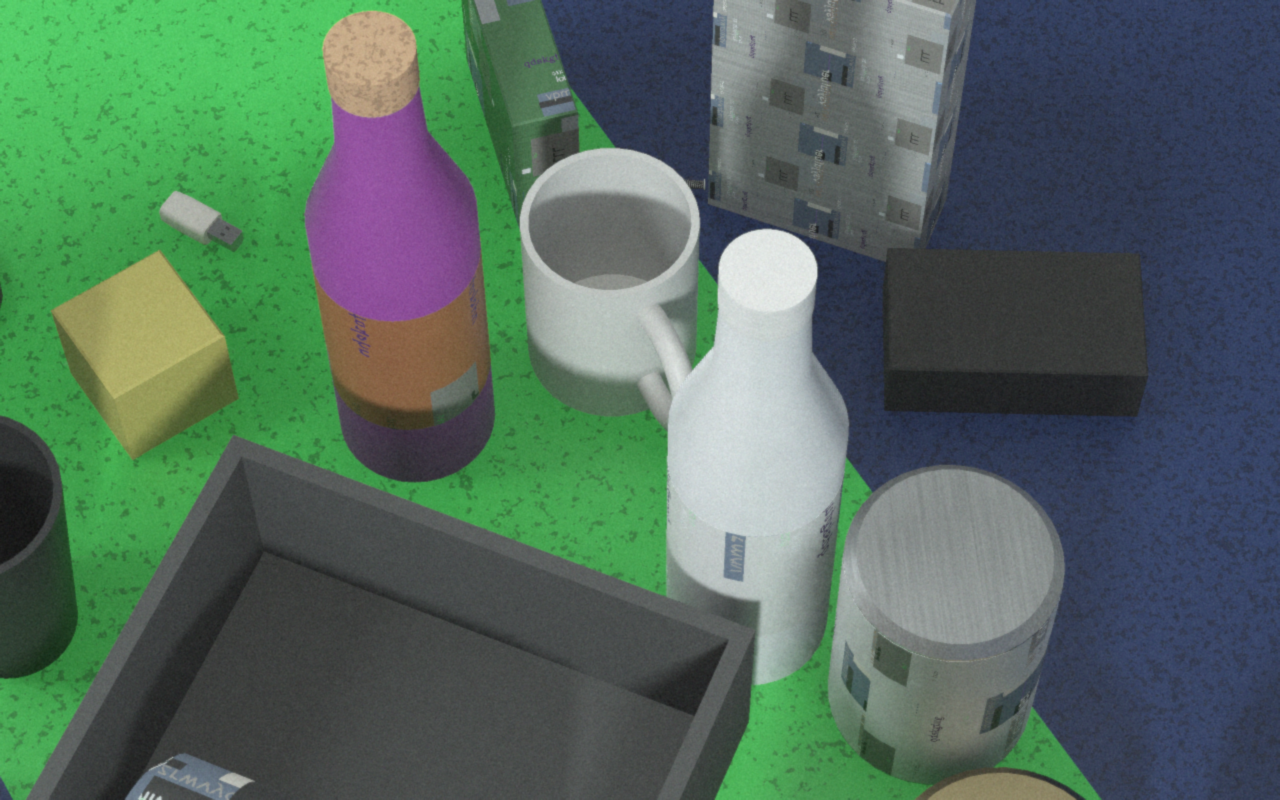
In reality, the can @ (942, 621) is 7.2cm wide.
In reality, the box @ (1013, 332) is 6.3cm wide.
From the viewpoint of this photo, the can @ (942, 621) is 98.3cm away.
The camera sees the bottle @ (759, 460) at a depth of 96.3cm.
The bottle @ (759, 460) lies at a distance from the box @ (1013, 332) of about 20.5cm.
